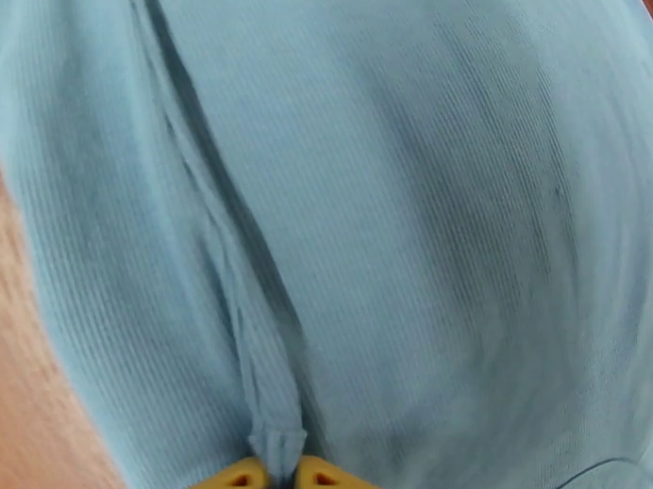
Prompt: how far is the cloth at pixel x=376, y=187 in front of gripper along the direction its pointing
A rough figure will do.
Response: 33 millimetres

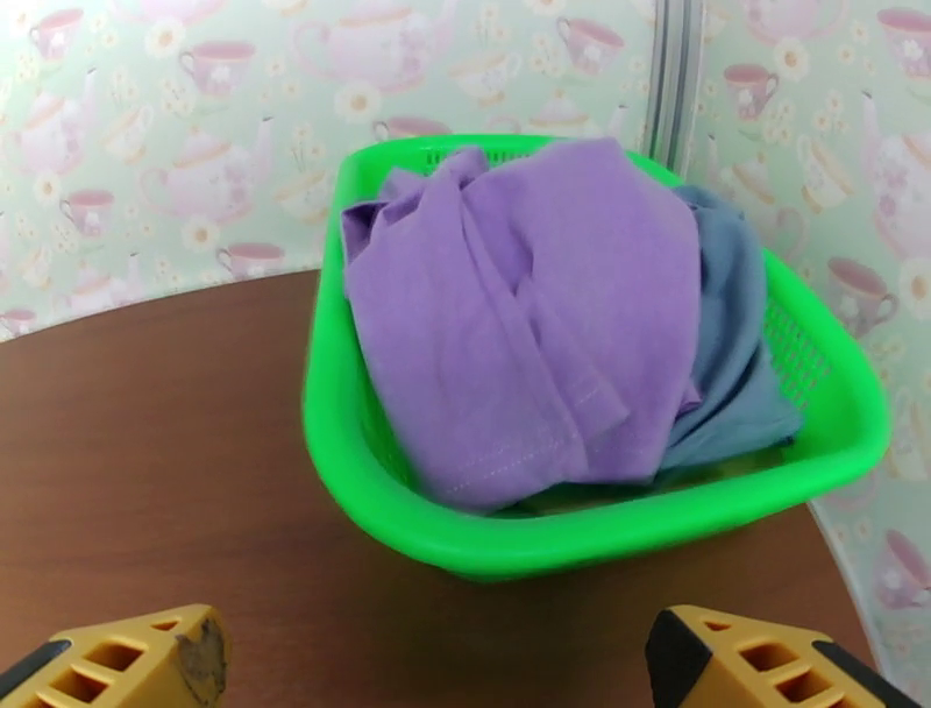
Prompt: how far is the blue-grey garment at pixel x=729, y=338 in front of gripper along the direction its pointing
A rough figure will do.
Response: 142 millimetres

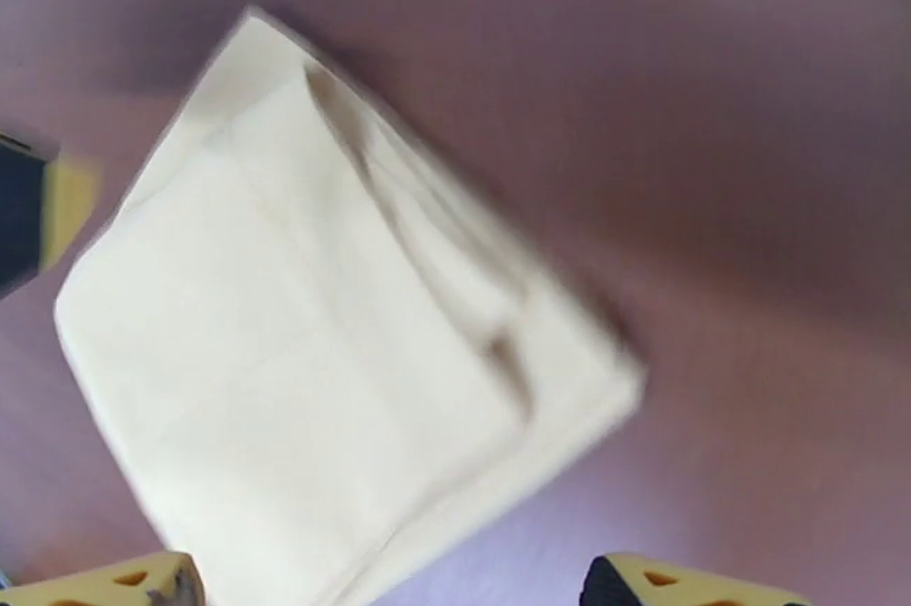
Prompt: how far is the tan garment at pixel x=313, y=377 in front of gripper along the direction its pointing
A rough figure will do.
Response: 135 millimetres

